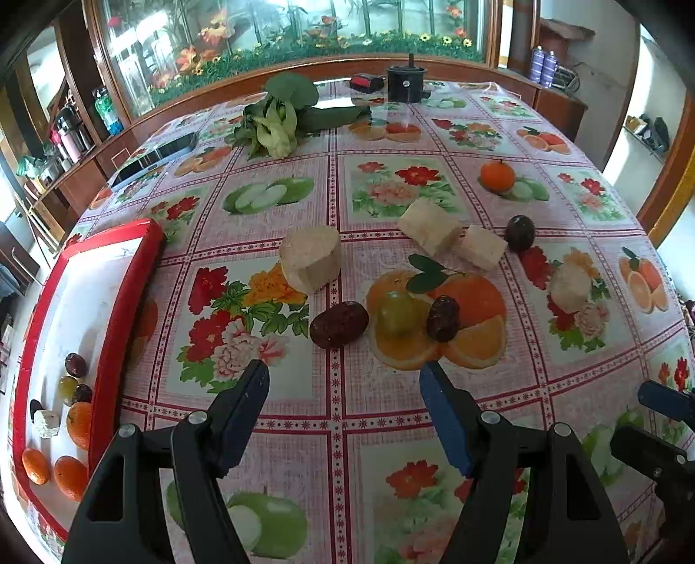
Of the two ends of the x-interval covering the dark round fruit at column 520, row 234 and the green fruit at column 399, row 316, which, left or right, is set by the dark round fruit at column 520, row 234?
Right.
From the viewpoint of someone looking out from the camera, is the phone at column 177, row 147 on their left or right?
Left.
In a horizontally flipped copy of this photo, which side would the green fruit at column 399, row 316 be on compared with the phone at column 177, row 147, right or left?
Left.
